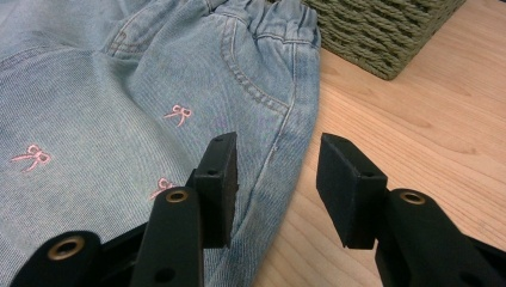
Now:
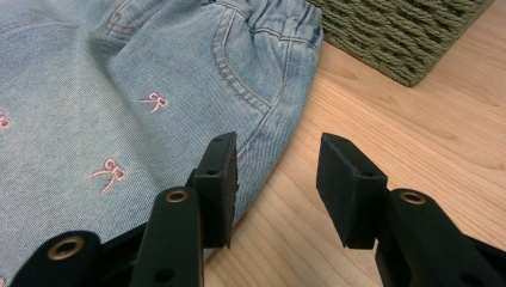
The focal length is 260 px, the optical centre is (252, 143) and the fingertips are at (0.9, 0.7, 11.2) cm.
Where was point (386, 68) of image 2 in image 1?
[365, 63]
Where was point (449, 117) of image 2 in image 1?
[425, 107]
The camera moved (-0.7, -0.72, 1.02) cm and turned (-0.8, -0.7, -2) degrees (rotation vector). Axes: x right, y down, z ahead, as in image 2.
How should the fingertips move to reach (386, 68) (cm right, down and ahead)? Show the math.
Same point in image 1: (365, 63)
Lens distortion: small
Without the rotation = (365, 63) rotated by (0.8, 0.7, 2) degrees = (372, 63)
Shift in x = 372 - 386 = -14 px
Pixels from centre = 372 - 252 = 120 px
Depth = (focal length * move right - pixels from centre * move ahead) / shift = (260 * (-0.7) - 120 * 1.02) / (-14) = (-182 - 122.4) / (-14) = -304.4 / (-14) = 21.7 cm
Right of the camera = (x - centre x) * depth / focal length = (386 - 252) * 21.7 / 260 = 11.2 cm
Down from the camera = (y - centre y) * depth / focal length = (68 - 143) * 21.7 / 260 = -6.3 cm
From the fingertips = (right, down, depth) - fingertips = (11.2, -6.3, 21.7) - (0.9, 0.7, 11.2) = (10.3, -7.0, 10.5) cm
Between the fingers? no
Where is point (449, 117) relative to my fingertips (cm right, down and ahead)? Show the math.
Same point in image 1: (425, 107)
Lens distortion: small
Without the rotation = (425, 107) rotated by (0.8, 0.7, 2) degrees = (431, 109)
Shift in x = 431 - 449 = -18 px
Pixels from centre = 431 - 252 = 179 px
Depth = (focal length * move right - pixels from centre * move ahead) / shift = (260 * (-0.7) - 179 * 1.02) / (-18) = (-182 - 182.58) / (-18) = -364.58 / (-18) = 20.3 cm
Right of the camera = (x - centre x) * depth / focal length = (449 - 252) * 20.3 / 260 = 15.4 cm
Down from the camera = (y - centre y) * depth / focal length = (117 - 143) * 20.3 / 260 = -2.0 cm
From the fingertips = (right, down, depth) - fingertips = (15.4, -2.0, 20.3) - (0.9, 0.7, 11.2) = (14.5, -2.7, 9.1) cm
Between the fingers? no
